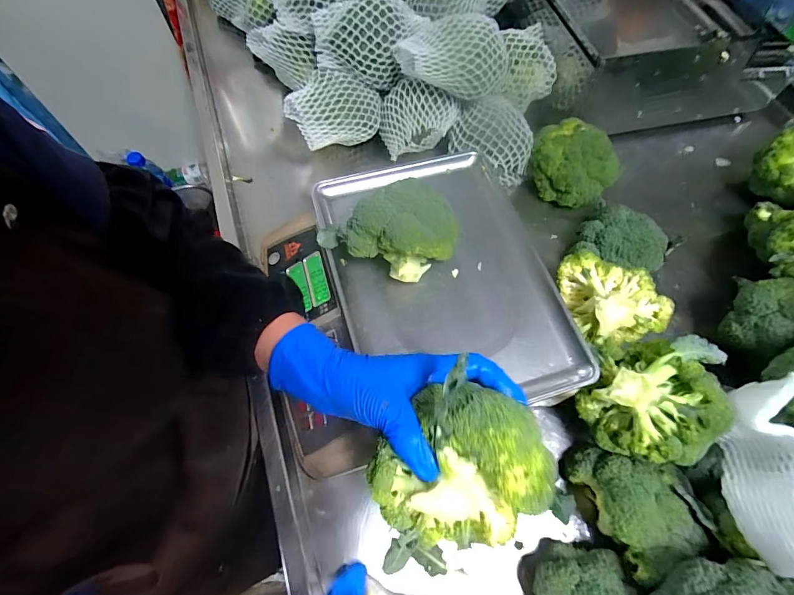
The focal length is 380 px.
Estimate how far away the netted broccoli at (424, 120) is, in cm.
60.0
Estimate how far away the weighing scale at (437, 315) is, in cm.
47.8
